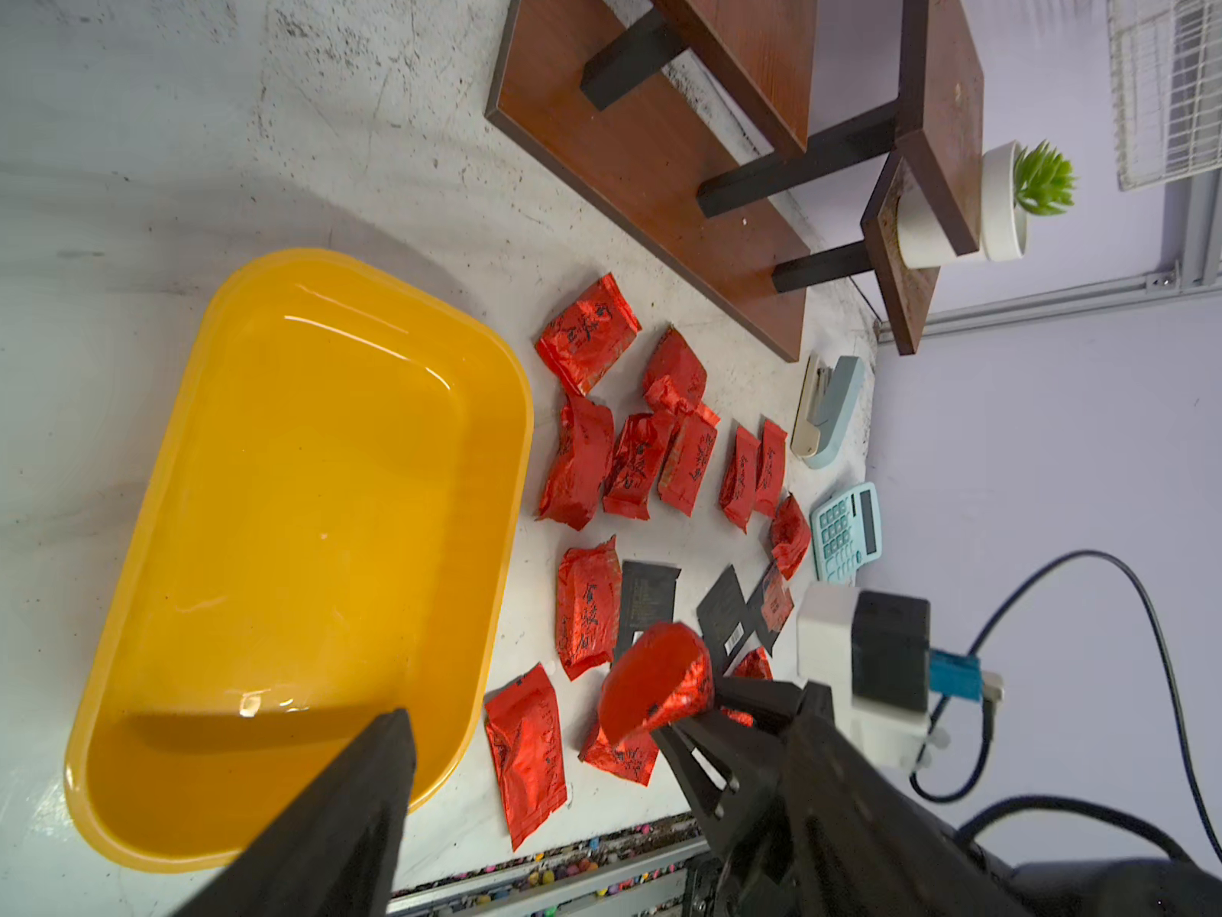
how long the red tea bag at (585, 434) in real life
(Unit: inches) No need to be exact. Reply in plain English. I make the red tea bag at (585, 434) about 4 inches.
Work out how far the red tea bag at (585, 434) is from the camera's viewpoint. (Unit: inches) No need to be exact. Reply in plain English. Somewhere near 15 inches.
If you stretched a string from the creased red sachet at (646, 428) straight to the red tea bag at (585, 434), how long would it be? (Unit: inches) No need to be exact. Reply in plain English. Straight line: 3 inches.
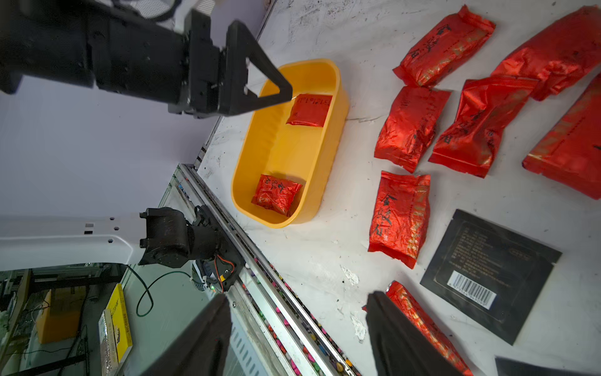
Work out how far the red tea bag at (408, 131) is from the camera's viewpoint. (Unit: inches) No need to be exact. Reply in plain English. Somewhere near 10 inches.
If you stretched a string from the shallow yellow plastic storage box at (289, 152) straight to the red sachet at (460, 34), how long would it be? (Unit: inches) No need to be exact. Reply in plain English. Straight line: 11 inches.
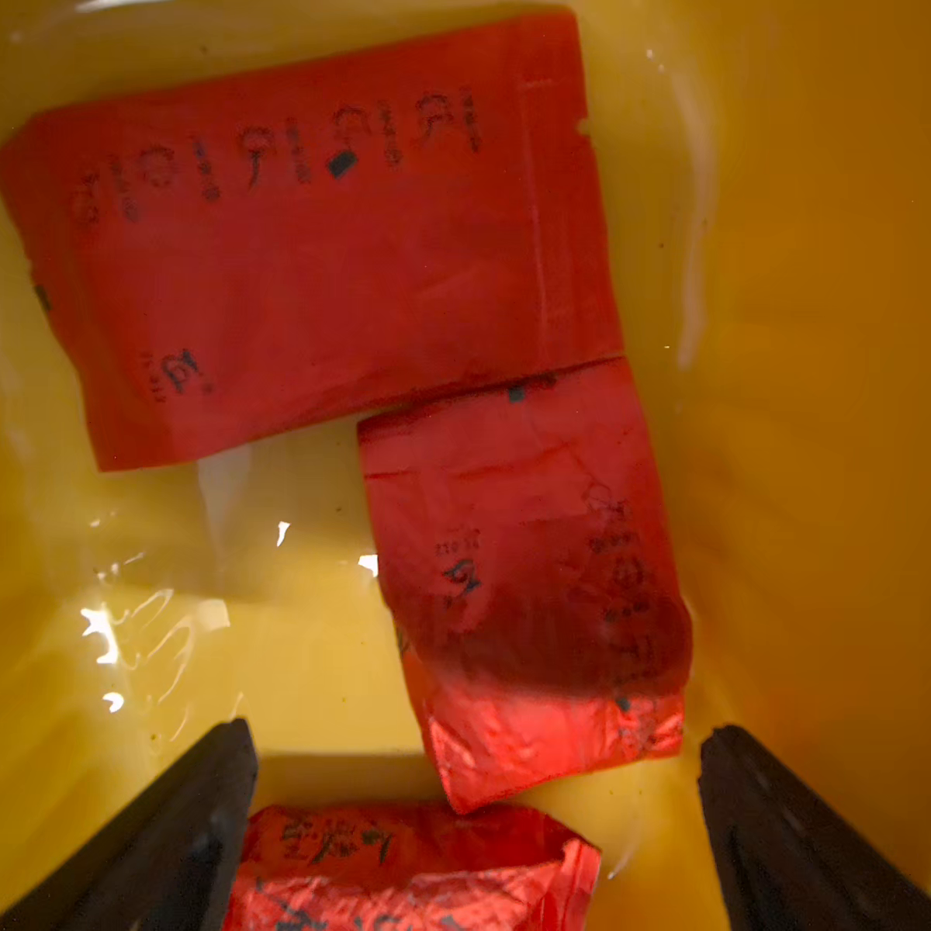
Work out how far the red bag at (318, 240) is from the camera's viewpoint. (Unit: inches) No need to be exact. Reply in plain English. Somewhere near 3 inches.
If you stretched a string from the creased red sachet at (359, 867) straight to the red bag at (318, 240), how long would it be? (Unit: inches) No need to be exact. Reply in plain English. Straight line: 5 inches.
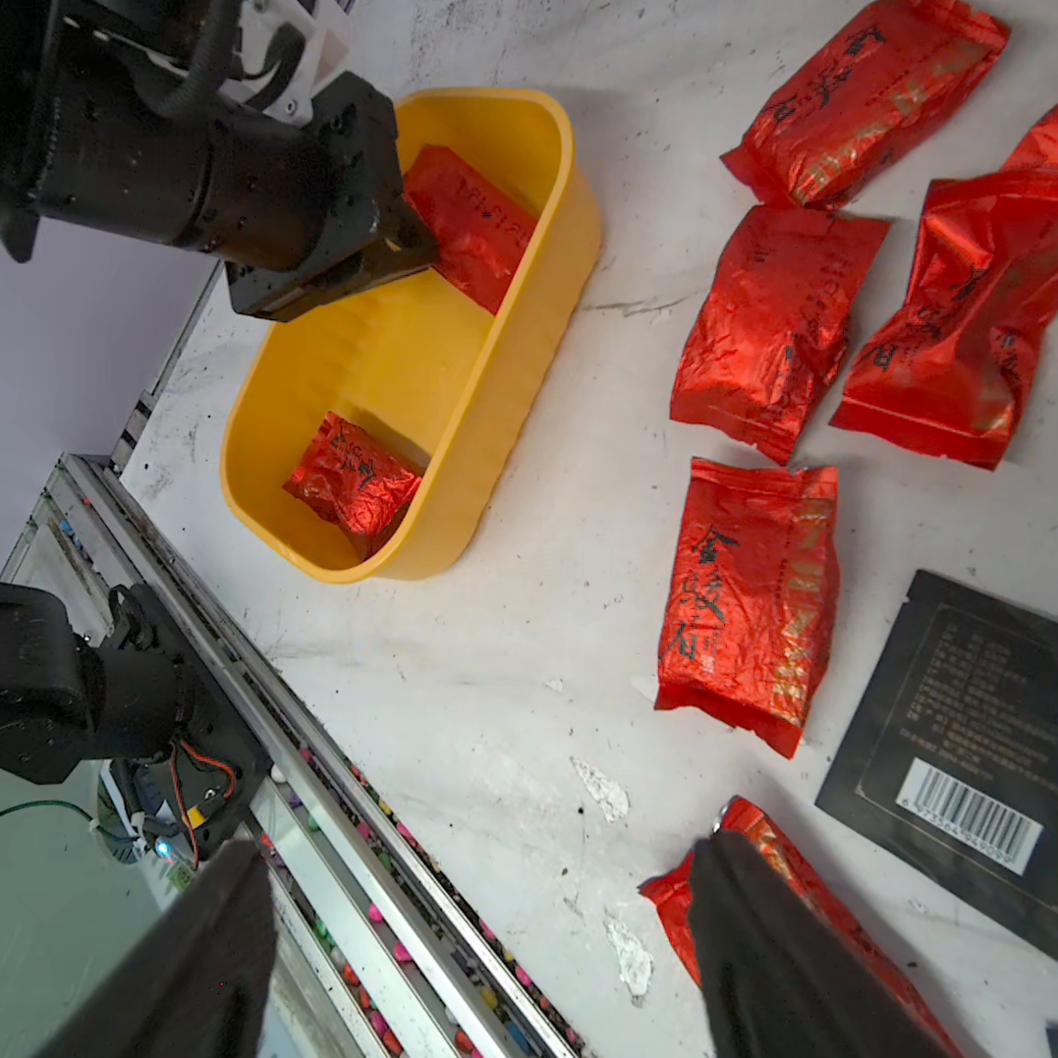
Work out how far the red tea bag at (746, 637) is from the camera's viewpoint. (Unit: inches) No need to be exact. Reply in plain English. Somewhere near 10 inches.
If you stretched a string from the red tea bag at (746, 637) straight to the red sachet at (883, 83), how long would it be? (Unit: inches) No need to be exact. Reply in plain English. Straight line: 8 inches.
